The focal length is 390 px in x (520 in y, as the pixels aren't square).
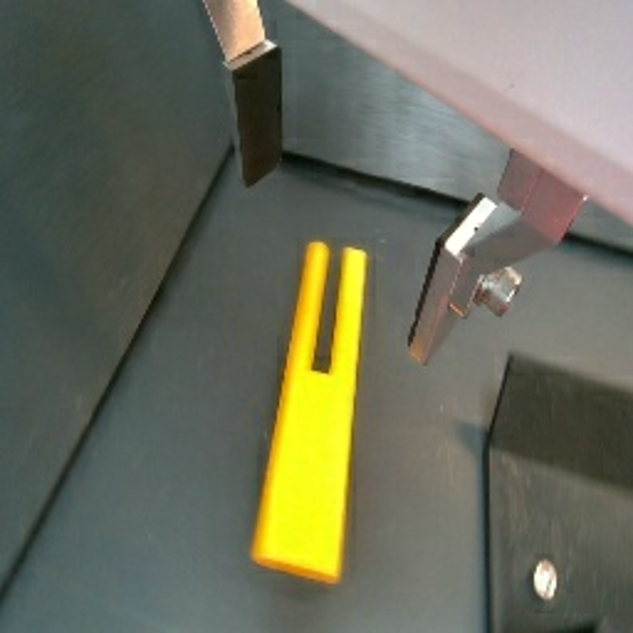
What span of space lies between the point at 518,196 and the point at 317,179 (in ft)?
0.755

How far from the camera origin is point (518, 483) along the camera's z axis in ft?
0.651

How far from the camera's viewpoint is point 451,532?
0.192 metres

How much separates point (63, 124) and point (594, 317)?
1.122 feet

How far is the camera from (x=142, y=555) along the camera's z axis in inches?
7.06

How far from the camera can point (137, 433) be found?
20.6 cm

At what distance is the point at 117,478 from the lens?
195 millimetres

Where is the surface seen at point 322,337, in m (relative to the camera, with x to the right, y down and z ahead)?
(0.008, 0.009, 0.241)

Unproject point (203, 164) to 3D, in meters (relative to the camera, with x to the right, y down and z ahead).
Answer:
(-0.078, -0.086, 0.285)

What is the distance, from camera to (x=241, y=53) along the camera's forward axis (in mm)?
129

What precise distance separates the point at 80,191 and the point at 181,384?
0.320 feet

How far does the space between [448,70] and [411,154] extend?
0.242 meters

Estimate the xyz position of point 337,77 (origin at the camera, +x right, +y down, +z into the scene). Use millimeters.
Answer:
(22, -140, 298)

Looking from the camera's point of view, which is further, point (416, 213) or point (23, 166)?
point (416, 213)

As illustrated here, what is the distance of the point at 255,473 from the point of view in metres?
0.200

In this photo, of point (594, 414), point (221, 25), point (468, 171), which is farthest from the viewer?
point (468, 171)

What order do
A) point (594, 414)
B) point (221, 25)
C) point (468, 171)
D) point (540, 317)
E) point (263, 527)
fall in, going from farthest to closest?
point (468, 171) > point (540, 317) > point (594, 414) > point (263, 527) > point (221, 25)

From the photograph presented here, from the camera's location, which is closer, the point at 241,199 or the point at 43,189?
the point at 43,189

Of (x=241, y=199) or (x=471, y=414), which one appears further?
(x=241, y=199)

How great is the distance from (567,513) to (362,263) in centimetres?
15.0

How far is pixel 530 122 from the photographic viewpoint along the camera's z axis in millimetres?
61

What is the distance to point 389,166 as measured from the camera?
0.299 metres

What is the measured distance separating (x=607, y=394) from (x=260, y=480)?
0.178m
